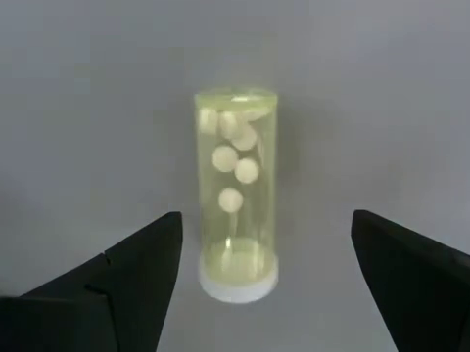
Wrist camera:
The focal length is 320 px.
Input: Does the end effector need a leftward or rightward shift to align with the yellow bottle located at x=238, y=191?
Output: Should be left.
